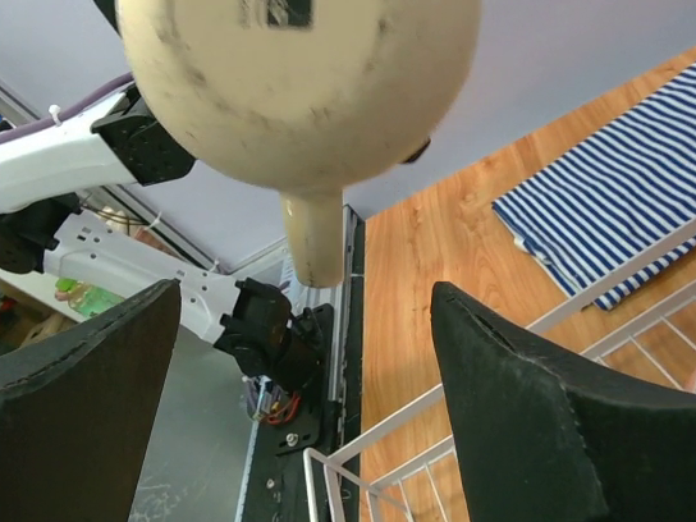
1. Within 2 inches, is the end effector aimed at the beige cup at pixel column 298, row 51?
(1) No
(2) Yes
1
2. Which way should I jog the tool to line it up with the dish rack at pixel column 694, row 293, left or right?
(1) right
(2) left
1
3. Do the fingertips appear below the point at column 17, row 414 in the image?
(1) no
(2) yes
1
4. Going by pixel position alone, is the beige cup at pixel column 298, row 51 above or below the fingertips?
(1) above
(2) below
1
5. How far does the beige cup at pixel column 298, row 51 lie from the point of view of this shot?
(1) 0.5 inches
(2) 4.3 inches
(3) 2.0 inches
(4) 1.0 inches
2
